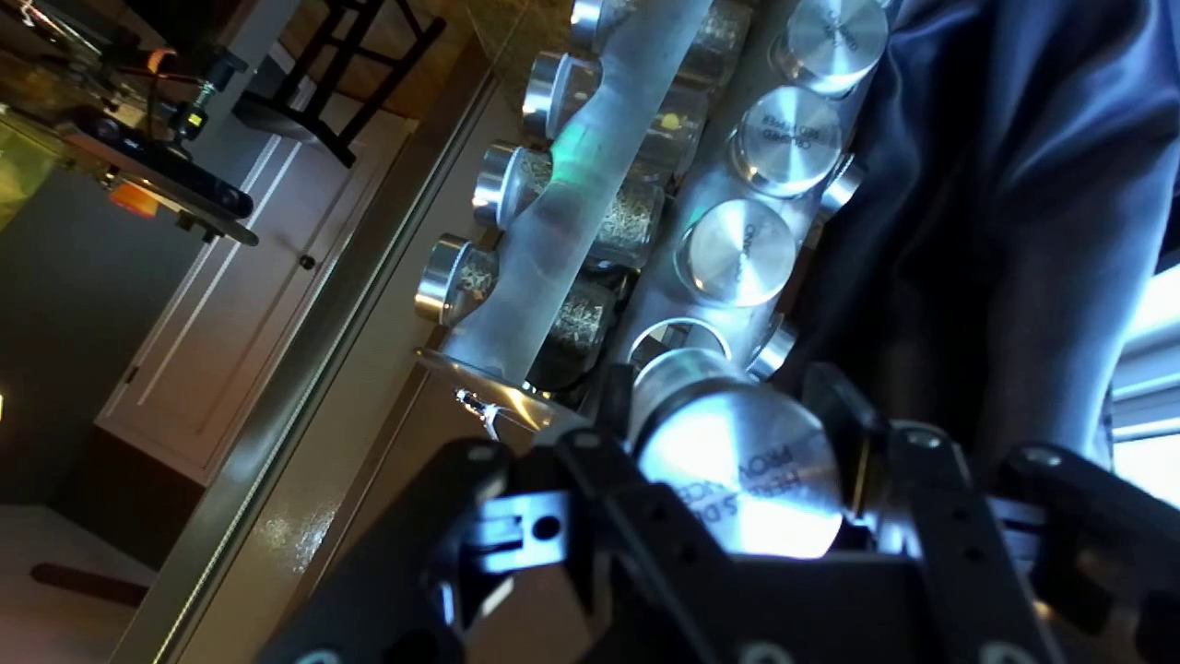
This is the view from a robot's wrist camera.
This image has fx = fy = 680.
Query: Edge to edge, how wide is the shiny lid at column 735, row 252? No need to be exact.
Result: About 5 cm.
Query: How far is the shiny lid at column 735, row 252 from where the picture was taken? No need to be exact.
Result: About 29 cm.
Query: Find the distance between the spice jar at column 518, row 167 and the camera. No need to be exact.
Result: About 33 cm.
